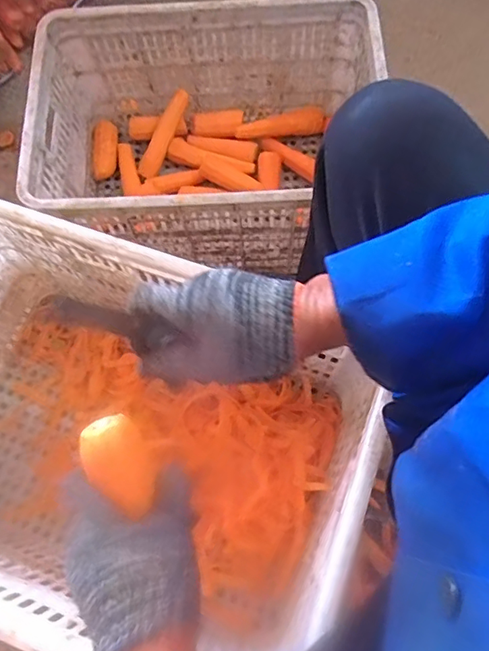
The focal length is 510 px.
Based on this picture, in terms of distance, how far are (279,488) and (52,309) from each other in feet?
1.64

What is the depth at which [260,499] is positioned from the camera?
758 millimetres

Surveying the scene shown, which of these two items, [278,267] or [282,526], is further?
[278,267]

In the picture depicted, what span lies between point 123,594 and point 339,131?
0.39 m

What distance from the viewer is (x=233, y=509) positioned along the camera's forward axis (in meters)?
0.76

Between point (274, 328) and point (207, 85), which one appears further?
point (207, 85)

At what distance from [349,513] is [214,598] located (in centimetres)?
36.2

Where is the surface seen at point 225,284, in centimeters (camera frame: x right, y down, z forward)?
(-1.3, -2.9, 36.2)

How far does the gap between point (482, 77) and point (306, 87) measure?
415 millimetres

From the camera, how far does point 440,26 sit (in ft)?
3.70

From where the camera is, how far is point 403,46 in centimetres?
109.3

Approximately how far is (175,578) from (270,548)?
18.54 inches

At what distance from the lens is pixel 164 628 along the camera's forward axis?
0.988 feet

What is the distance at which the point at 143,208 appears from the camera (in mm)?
708

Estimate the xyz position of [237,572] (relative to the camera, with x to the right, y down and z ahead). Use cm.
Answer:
(-1.0, 36.4, 76.2)

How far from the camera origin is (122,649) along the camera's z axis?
0.967 feet

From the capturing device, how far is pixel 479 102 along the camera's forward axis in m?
1.04

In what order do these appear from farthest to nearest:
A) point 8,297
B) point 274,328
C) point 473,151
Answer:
point 8,297
point 473,151
point 274,328

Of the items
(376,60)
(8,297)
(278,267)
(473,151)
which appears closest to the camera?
(473,151)

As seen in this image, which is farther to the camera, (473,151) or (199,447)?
(199,447)

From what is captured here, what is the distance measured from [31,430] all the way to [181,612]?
631mm

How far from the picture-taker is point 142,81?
0.96m

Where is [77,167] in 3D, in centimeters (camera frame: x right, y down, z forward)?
(-29.1, -27.6, 88.7)
